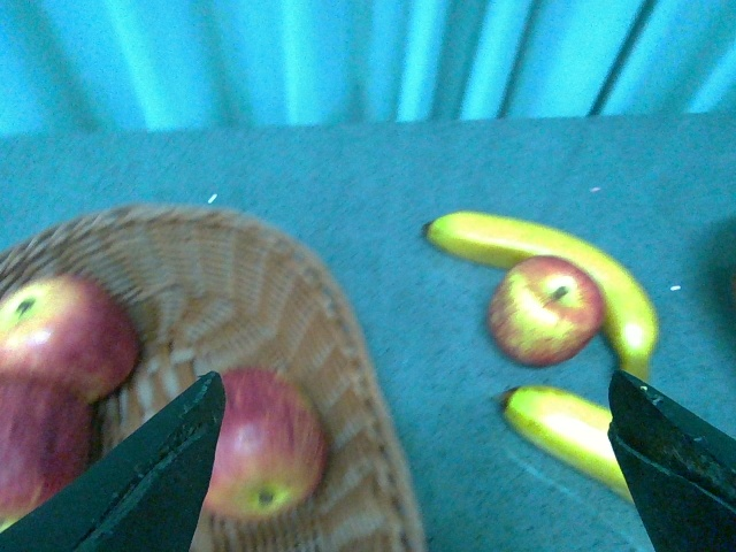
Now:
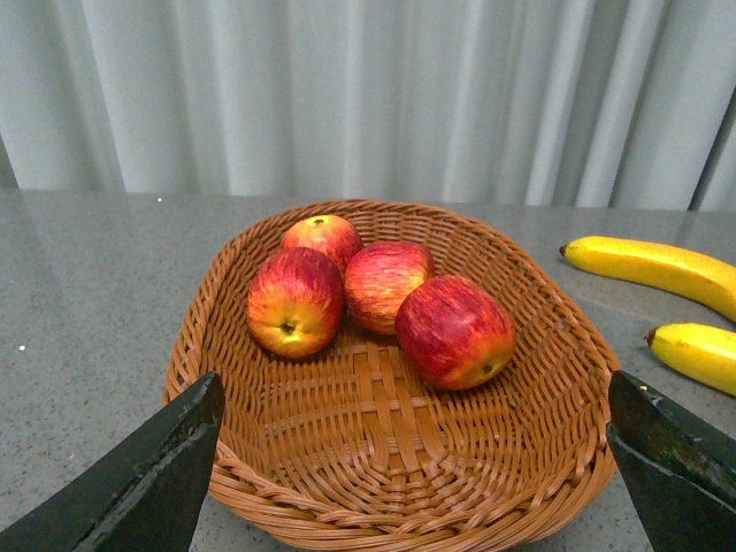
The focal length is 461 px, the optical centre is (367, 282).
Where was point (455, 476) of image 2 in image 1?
out of view
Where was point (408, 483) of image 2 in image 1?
out of view
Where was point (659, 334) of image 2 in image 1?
[512, 403]
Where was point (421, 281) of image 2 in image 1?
hidden
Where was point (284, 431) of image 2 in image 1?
out of view
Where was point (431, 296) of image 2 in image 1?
hidden
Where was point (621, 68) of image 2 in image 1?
out of view
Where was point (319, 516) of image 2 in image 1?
out of view
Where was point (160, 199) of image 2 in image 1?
out of view
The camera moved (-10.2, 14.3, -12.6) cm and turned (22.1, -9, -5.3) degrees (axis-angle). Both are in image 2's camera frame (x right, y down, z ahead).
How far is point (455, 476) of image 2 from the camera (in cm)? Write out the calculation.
In image 1: out of view, so can't triangulate
Estimated depth: about 24.0 cm
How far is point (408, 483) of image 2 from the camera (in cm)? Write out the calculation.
In image 1: out of view, so can't triangulate
Estimated depth: about 23.6 cm
